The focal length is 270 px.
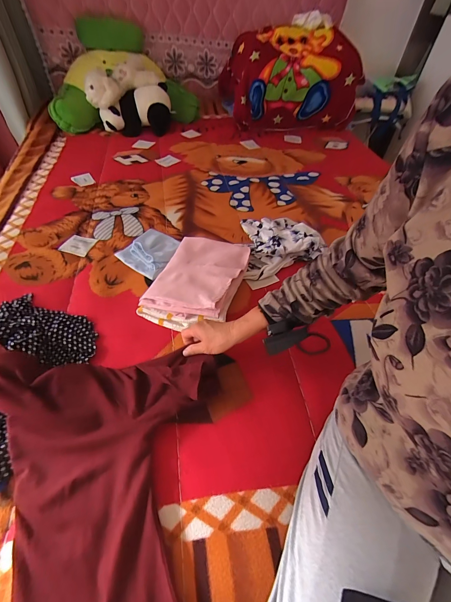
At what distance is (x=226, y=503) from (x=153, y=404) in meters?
0.182

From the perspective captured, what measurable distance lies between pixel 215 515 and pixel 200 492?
35 millimetres

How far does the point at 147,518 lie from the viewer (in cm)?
37.4

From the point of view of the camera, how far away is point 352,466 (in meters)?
0.357

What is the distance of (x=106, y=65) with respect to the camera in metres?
1.136

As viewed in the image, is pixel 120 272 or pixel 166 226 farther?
pixel 166 226

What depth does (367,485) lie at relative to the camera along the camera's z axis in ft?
1.111

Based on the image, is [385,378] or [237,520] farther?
[237,520]

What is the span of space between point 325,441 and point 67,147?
133.4cm

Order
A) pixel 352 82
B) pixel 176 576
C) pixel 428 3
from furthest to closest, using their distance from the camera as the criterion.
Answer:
1. pixel 428 3
2. pixel 352 82
3. pixel 176 576

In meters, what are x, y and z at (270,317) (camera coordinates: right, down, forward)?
(0.072, 0.027, 0.432)

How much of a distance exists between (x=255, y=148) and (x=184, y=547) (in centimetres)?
133.8

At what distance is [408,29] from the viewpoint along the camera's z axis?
155.6 centimetres

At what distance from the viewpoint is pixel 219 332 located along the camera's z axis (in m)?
0.460

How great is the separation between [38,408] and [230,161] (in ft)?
3.447

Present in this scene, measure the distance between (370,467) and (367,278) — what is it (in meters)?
0.228

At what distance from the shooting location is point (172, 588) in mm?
337

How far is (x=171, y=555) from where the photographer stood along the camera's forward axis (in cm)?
35.8

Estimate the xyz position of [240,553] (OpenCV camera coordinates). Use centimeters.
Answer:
(1.9, 33.4, 36.1)

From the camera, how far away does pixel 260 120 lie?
129.3cm

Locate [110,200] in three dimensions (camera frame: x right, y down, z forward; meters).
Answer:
(-0.373, -0.325, 0.886)

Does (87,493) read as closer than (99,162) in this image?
Yes

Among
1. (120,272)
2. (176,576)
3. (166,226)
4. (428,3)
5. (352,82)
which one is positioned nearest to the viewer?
(176,576)
